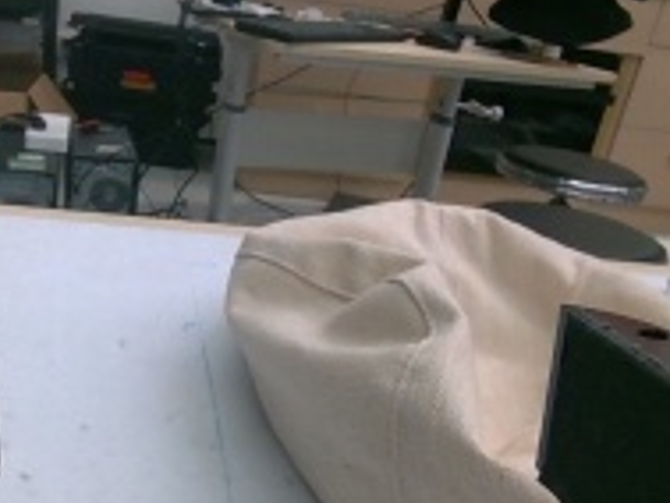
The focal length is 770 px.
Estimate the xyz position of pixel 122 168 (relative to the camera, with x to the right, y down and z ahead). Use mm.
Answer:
(-455, -180, 1609)

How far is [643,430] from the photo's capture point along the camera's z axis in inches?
3.56

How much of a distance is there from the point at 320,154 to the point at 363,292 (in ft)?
5.78

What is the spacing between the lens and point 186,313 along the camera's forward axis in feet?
1.07

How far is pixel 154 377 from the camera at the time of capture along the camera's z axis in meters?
0.27

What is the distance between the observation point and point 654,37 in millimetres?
2771

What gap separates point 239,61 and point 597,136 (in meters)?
1.59

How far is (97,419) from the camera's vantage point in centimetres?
24.1

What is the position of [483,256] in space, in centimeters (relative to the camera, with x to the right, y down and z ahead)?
(6.0, 0.3, 33.8)

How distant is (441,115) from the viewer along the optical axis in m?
2.04

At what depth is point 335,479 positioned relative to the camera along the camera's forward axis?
0.20 meters

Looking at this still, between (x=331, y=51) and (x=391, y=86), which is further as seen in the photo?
(x=391, y=86)

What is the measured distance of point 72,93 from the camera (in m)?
2.61

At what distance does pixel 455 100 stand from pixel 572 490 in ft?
6.47

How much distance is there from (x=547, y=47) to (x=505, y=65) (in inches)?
9.45

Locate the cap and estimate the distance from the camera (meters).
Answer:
[437, 405], 0.179 meters

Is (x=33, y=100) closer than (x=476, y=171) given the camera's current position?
Yes

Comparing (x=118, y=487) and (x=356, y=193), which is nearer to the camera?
(x=118, y=487)
